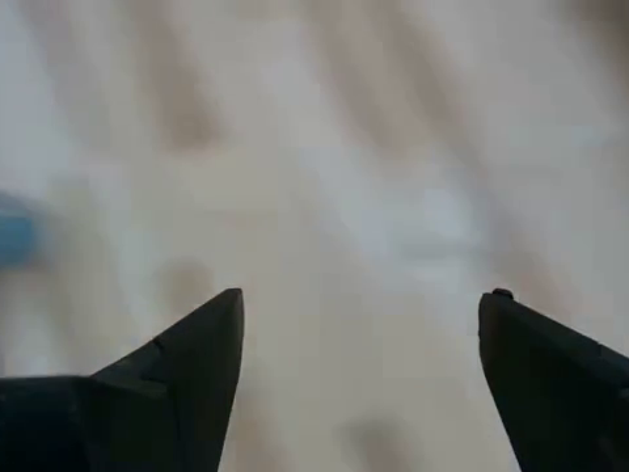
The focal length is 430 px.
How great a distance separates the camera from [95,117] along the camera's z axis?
33.2 centimetres

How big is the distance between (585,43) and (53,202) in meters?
0.413

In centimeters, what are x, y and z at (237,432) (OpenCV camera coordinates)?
(-5.4, 13.9, 30.1)

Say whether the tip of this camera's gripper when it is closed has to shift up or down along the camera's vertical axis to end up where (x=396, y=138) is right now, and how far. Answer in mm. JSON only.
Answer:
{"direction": "up", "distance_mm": 90}

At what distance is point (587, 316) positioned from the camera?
0.280 m

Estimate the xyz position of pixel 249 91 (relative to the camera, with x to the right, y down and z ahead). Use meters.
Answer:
(-0.049, -0.110, 0.323)

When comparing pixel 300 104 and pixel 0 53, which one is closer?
pixel 300 104

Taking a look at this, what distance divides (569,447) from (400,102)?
0.276 meters

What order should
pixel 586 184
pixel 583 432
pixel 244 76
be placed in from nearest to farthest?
pixel 583 432 → pixel 586 184 → pixel 244 76

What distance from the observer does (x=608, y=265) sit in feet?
0.925

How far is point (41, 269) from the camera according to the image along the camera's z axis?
0.322m

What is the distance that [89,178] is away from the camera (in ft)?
1.071

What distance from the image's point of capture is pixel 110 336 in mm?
317

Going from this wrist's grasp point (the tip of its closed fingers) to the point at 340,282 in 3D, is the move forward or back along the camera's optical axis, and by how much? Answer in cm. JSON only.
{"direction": "forward", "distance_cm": 19.3}

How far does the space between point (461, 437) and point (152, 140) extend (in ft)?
1.010

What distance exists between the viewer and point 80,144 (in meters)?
0.330

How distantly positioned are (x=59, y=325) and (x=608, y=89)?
1.441 feet

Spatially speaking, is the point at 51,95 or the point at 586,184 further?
the point at 51,95

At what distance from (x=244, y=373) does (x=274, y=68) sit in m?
0.226

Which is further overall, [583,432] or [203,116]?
[203,116]

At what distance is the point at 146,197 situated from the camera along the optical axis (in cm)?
32.1

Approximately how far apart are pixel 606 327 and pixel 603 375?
26.5 cm

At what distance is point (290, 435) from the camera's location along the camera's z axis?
29.6cm

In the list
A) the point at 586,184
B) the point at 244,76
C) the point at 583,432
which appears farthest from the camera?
the point at 244,76

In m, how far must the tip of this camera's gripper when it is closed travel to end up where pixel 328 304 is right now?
0.195

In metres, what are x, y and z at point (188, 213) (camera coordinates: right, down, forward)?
(-0.094, -0.017, 0.317)

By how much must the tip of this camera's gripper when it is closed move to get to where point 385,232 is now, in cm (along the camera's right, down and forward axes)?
(3.8, -2.2, 19.3)
